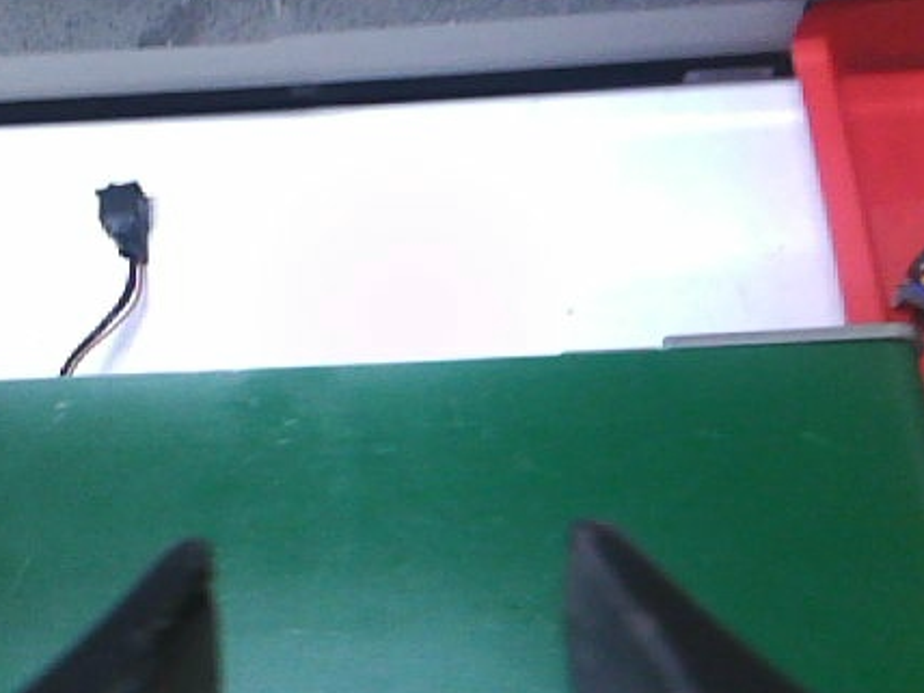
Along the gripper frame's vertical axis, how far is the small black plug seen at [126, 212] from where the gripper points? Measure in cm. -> Down 5.1 centimetres
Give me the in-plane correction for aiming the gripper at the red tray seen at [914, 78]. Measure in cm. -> Right 22.5 centimetres, up 0.7 centimetres
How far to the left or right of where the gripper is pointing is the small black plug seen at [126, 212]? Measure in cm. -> Left 12.1 centimetres
